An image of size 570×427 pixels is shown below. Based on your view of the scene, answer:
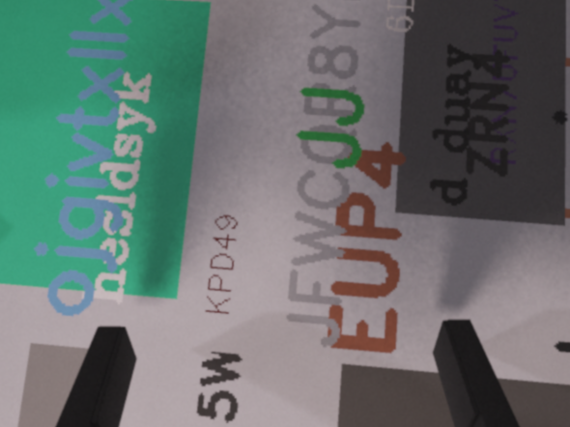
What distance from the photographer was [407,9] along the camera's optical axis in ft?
0.502

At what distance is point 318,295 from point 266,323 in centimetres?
1.8

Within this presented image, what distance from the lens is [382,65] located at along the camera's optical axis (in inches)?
5.93

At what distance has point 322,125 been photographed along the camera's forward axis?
148 mm

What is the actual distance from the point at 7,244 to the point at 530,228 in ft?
0.523

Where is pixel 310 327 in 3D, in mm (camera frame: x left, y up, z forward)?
(-8, -33, 139)

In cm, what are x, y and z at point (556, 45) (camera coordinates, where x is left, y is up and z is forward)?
(-8.6, 5.3, 14.9)

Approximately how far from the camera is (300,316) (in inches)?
5.51

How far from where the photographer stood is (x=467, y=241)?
141mm

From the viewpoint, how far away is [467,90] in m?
0.148

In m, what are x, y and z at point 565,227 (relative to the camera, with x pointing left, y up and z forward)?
(-0.084, -0.004, 0.141)

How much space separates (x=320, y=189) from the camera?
145 mm

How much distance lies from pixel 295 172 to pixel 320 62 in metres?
0.037

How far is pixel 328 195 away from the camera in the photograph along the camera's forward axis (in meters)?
0.145

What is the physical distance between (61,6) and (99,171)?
0.192ft

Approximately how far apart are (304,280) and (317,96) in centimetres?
5.8

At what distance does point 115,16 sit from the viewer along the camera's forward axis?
157 mm
